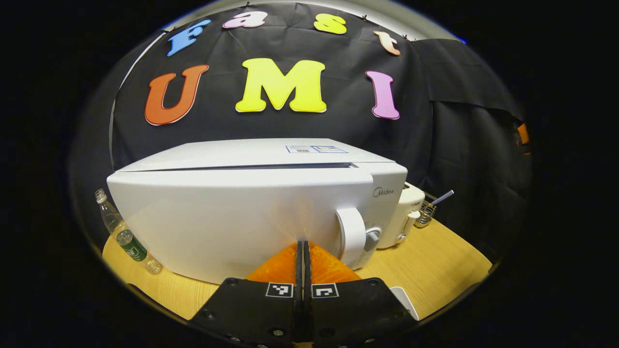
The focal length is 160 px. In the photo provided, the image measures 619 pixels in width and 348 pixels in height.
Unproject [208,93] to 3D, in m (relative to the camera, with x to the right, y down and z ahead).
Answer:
(-0.364, -0.351, 0.400)

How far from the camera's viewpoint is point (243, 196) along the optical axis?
113 millimetres

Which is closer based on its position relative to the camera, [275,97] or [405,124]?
[275,97]

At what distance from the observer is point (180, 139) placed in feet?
1.336

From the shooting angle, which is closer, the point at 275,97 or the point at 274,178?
the point at 274,178

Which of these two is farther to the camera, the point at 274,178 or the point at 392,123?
the point at 392,123

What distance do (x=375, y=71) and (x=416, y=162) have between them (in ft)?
1.928

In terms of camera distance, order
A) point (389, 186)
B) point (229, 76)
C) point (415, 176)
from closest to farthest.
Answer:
point (389, 186) → point (229, 76) → point (415, 176)

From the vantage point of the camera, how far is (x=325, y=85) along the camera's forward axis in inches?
20.44

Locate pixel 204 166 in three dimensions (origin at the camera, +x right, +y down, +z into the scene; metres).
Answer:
(-0.097, -0.011, 0.122)

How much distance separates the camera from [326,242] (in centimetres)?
14.9

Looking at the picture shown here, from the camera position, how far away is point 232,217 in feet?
0.383

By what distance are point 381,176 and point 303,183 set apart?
83 millimetres

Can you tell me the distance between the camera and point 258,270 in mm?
86

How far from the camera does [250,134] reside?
500 millimetres

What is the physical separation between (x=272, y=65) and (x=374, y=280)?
2.311 feet

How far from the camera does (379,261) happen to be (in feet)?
0.853

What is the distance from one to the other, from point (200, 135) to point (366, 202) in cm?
56.3

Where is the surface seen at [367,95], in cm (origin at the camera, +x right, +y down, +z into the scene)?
(26.3, -40.5, 55.7)

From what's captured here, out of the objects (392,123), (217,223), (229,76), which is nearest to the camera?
(217,223)

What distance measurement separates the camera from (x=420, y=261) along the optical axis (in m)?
0.232

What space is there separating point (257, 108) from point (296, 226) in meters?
0.507

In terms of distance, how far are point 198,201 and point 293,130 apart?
48.5cm
